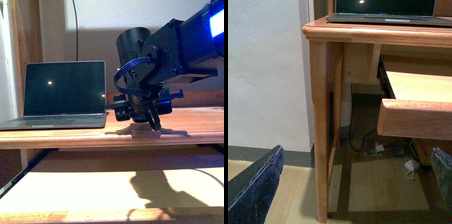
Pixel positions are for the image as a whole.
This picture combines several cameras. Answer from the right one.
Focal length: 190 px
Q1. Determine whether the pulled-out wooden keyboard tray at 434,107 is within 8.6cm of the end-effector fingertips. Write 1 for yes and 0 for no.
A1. 0

